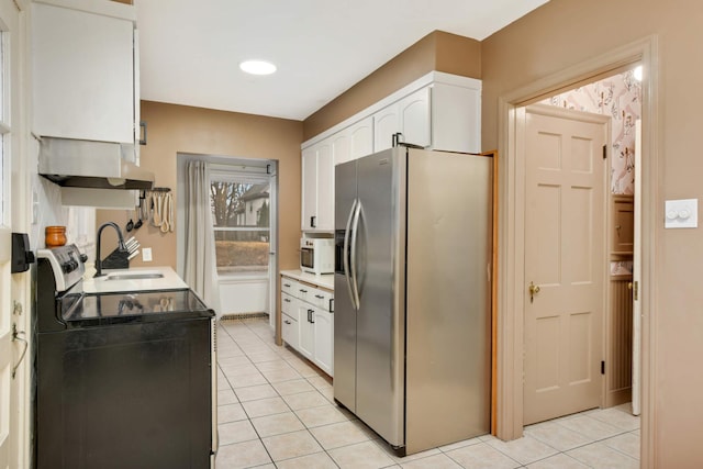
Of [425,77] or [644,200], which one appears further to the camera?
[425,77]

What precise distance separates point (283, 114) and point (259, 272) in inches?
97.8

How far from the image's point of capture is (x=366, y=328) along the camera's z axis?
2732mm

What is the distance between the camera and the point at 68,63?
1.87 metres

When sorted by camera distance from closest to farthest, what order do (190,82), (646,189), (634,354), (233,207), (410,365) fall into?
1. (646,189)
2. (410,365)
3. (634,354)
4. (190,82)
5. (233,207)

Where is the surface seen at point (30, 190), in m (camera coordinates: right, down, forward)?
(-1.24, -0.17, 1.69)

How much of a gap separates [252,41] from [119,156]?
4.41ft

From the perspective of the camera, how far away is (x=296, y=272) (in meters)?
4.57

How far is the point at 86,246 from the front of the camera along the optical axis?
135 inches

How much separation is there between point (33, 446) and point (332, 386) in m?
2.30

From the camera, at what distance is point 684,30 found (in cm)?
174

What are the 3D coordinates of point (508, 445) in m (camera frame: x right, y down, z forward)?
(0.94, 1.26, 2.61)

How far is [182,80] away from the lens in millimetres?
3643

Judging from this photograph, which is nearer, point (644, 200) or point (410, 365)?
point (644, 200)

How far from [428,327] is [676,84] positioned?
5.35 feet

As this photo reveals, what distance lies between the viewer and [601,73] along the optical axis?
2.13m

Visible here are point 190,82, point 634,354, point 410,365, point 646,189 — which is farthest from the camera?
point 190,82

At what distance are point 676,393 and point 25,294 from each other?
258 cm

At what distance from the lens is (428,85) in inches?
108

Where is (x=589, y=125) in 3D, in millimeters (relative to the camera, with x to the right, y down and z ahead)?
(1685, -770, 3096)

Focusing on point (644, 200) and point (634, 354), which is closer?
point (644, 200)

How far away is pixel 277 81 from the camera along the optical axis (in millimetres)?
3650

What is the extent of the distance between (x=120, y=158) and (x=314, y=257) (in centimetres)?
233
